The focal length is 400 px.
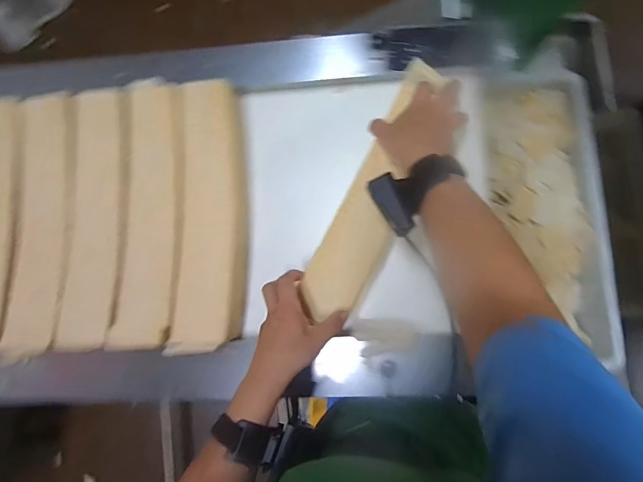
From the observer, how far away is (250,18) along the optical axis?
2.311 meters

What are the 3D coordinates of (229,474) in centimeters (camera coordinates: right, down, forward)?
(-8.7, 22.4, 41.7)

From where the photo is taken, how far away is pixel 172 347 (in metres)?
0.569

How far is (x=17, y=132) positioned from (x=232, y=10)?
77.32 inches

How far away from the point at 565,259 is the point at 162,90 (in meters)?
0.891

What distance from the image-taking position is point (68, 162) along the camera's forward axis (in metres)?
0.624

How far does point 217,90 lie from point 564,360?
0.538 meters

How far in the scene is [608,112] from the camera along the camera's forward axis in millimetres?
1260

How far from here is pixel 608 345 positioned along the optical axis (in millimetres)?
813

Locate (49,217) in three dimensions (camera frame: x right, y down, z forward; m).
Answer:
(-0.398, -0.038, 0.628)

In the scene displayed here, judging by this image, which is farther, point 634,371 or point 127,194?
point 634,371

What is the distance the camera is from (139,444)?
1680mm

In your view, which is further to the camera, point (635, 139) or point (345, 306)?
point (635, 139)

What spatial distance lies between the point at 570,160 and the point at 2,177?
1073mm

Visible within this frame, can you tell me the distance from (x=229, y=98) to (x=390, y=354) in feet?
1.407

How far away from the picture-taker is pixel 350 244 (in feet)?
1.746

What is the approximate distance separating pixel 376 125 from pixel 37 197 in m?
0.519

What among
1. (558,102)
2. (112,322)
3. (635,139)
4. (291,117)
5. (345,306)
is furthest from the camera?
(635,139)

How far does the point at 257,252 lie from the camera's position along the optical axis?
0.765 meters

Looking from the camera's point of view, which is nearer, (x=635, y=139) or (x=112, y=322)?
(x=112, y=322)

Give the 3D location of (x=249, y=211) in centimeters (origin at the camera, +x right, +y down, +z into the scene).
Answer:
(-10.5, -4.6, 60.5)

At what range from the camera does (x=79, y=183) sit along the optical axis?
60.7cm

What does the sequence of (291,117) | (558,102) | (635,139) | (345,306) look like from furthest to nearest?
(635,139) → (558,102) → (291,117) → (345,306)
